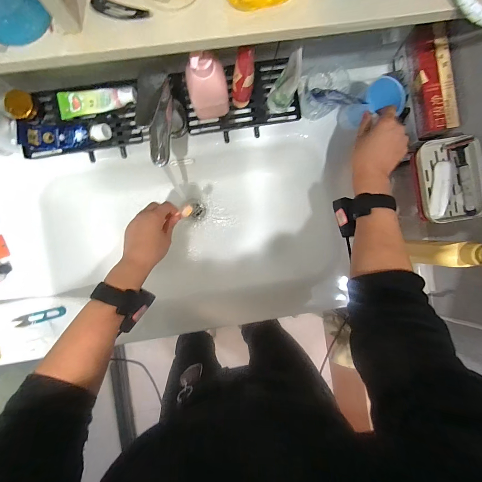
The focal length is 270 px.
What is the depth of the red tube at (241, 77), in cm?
41.5
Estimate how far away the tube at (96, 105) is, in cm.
46.6
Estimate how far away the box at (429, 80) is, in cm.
47.8
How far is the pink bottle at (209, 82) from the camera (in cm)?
41.1
